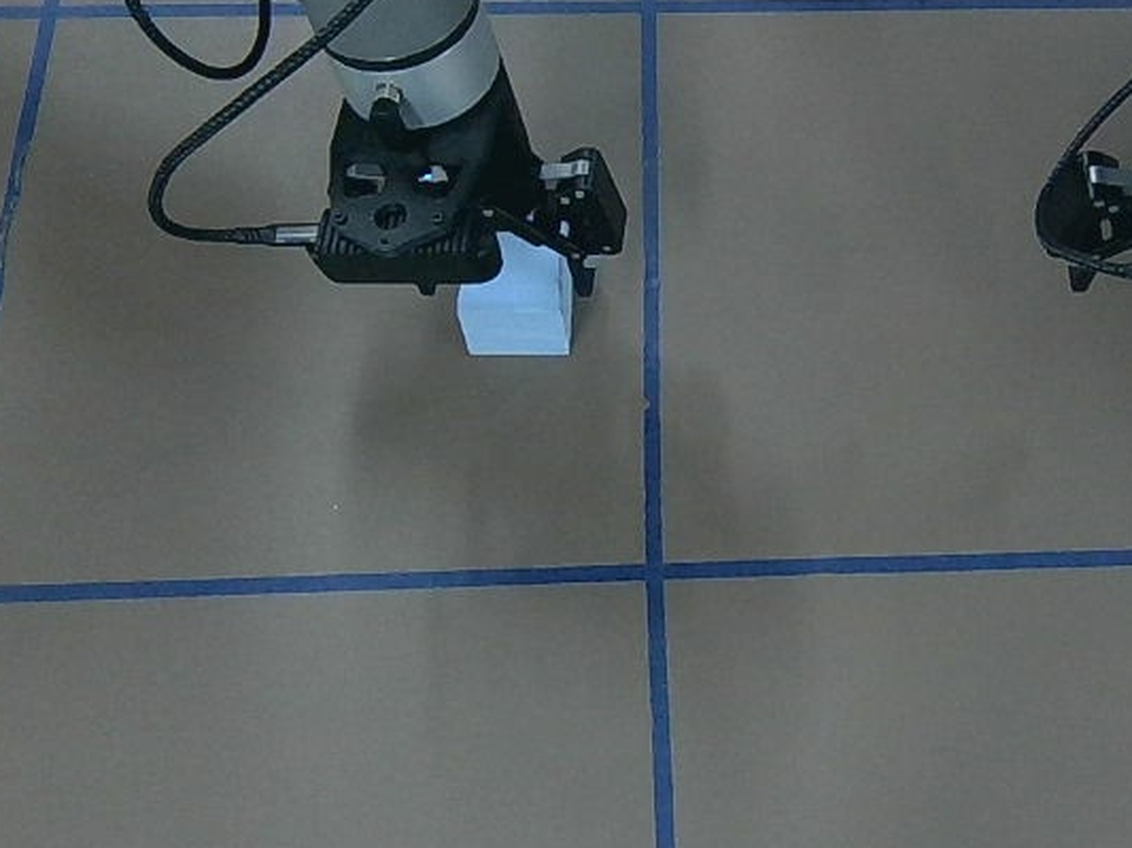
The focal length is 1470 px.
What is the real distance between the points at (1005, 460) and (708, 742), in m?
0.24
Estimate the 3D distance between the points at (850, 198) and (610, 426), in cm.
21.8
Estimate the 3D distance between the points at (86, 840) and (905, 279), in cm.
56.0
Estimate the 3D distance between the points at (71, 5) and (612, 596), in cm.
54.9
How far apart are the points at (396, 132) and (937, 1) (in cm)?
47.4
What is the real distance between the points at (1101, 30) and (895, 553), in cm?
41.2
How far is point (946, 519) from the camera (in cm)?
85.5
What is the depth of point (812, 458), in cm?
87.3
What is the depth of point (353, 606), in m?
0.82
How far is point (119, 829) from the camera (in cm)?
76.5
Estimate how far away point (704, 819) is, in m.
0.78
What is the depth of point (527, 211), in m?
0.77
